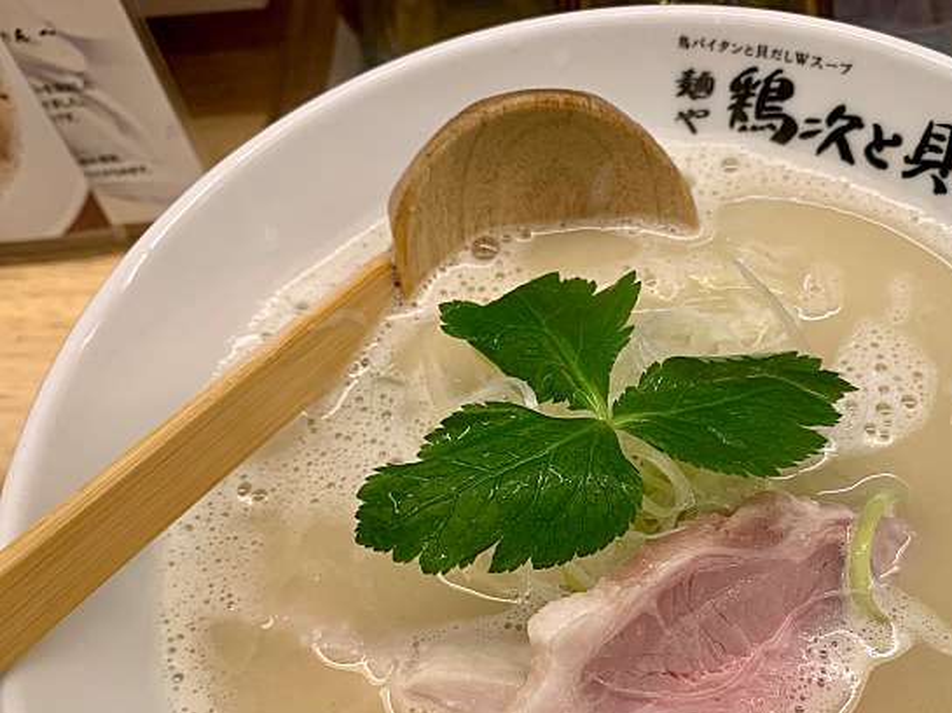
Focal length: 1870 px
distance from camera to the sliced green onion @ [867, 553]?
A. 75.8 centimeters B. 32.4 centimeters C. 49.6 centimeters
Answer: B.
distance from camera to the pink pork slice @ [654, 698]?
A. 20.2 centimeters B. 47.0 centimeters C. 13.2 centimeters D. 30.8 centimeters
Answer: D.
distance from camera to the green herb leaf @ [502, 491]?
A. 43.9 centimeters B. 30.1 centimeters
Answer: B.
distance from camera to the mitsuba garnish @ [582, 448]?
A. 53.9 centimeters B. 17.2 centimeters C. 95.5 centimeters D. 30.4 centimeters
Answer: D.
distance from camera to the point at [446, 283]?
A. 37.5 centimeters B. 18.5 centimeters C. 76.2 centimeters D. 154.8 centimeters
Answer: A.
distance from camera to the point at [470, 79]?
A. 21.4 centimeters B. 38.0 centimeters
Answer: B.
